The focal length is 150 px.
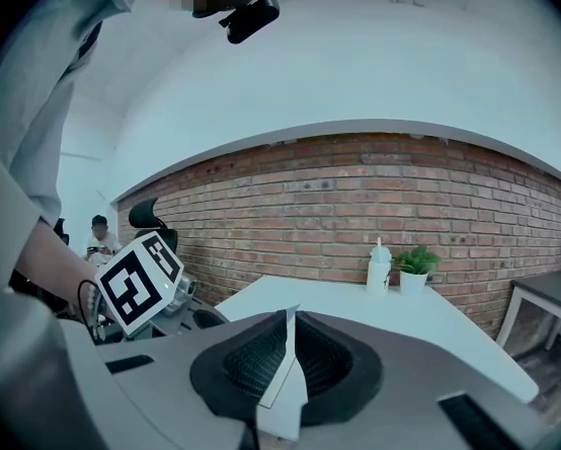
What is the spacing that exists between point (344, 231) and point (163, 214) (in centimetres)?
146.5

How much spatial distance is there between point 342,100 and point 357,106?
72 millimetres

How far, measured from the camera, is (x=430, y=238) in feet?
1.667

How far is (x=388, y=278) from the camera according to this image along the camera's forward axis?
484mm

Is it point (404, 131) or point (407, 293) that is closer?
point (407, 293)

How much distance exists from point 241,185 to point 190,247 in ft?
2.022

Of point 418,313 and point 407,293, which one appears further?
point 407,293

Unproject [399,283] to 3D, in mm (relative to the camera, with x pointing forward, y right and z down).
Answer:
(548, 538, 260)

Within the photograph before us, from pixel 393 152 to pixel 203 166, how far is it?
1155 millimetres

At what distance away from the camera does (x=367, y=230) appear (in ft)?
2.041

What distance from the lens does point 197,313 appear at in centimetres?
17.2

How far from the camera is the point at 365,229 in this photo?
62.5 cm

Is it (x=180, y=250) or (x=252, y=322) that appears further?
(x=180, y=250)

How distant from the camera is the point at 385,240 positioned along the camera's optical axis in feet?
1.937

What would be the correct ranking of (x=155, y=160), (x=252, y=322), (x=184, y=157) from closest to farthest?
(x=252, y=322), (x=184, y=157), (x=155, y=160)

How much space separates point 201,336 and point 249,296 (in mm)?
546

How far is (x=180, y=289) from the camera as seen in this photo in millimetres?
157

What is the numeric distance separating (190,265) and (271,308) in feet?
2.857

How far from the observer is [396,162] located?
22.44 inches

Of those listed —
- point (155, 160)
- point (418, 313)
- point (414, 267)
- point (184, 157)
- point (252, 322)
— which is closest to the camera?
point (252, 322)

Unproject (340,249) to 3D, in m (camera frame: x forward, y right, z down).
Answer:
(0.664, 0.278, 0.113)

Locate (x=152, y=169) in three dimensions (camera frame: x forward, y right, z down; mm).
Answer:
(1065, -1096, -483)

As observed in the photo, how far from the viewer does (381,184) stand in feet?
1.967
